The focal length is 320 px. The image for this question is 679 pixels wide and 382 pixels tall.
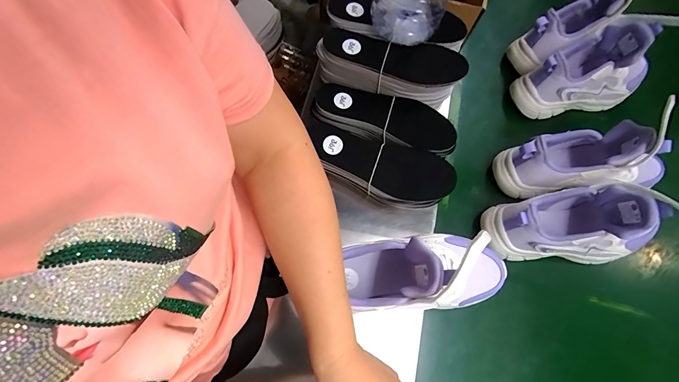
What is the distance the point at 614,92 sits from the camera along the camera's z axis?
0.552m

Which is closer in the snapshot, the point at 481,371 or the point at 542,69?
the point at 481,371

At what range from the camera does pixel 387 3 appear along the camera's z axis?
1.449 ft

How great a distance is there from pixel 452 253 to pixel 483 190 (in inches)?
7.13

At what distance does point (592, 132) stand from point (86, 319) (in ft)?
1.912

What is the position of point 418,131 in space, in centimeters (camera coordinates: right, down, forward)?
(11.4, -8.6, 46.7)

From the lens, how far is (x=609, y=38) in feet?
1.681

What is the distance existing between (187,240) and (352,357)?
160 millimetres

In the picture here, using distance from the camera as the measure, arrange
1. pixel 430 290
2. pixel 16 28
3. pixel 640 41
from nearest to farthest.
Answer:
pixel 16 28 → pixel 430 290 → pixel 640 41

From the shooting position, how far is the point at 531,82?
54.1cm

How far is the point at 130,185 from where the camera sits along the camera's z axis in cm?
15.1

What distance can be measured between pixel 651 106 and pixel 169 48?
89.8 centimetres

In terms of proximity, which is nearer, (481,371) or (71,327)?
(71,327)

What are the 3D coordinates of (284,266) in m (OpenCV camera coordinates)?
(-0.048, 0.066, 0.282)

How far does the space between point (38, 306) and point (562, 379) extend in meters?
0.575

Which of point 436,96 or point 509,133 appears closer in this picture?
point 436,96

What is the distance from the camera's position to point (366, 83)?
0.488 m

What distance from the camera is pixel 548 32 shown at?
52.2cm

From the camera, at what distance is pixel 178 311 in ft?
0.759

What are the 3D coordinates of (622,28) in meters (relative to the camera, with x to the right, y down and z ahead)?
(0.426, -0.245, 0.486)

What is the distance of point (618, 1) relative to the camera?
1.688 ft

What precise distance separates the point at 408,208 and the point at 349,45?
253 mm

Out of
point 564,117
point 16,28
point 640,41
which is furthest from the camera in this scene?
point 564,117
